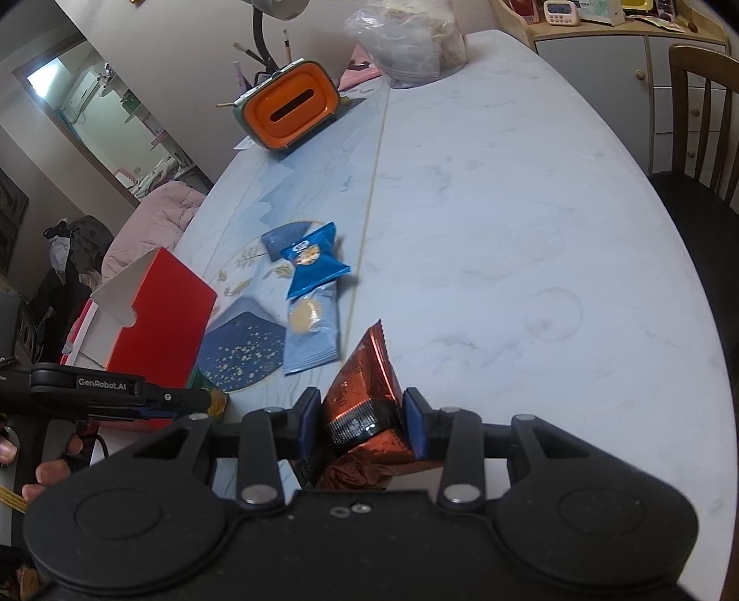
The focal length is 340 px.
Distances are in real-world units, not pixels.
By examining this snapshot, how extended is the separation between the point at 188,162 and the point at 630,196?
11.225 ft

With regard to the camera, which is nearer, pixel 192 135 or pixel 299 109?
pixel 299 109

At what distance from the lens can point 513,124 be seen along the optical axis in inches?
13.99

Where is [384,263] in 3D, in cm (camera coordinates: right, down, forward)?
(2.1, -4.8, 32.5)

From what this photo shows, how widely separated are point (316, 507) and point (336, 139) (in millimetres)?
608

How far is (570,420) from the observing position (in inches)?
6.93

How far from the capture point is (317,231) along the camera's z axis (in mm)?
365

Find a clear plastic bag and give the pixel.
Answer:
(407, 41)

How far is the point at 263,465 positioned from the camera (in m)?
0.067

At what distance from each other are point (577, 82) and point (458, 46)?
0.273m

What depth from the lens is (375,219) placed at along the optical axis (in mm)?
369

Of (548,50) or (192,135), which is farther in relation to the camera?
(192,135)

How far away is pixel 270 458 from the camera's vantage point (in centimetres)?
6.9

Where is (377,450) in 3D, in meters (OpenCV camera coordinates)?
(0.005, 0.049, 0.117)

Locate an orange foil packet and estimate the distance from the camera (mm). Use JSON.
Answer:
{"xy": [364, 370], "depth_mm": 135}

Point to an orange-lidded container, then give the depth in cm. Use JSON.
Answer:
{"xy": [290, 107], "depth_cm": 56.0}

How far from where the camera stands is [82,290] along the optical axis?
4.975 feet

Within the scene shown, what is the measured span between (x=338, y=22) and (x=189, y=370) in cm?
100.0

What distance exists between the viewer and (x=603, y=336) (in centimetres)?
19.0
